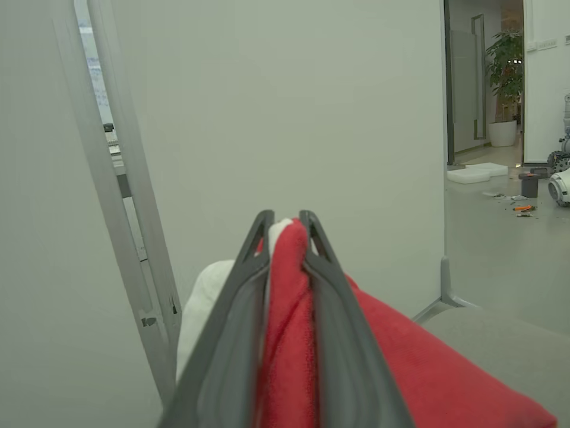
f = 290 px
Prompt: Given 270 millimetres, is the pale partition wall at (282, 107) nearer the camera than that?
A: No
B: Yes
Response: A

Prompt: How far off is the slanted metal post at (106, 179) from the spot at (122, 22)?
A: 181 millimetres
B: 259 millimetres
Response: B

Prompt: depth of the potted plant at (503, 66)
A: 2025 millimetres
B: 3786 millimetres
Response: B

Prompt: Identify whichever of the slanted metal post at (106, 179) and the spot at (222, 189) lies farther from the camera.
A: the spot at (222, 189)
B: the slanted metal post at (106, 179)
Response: A

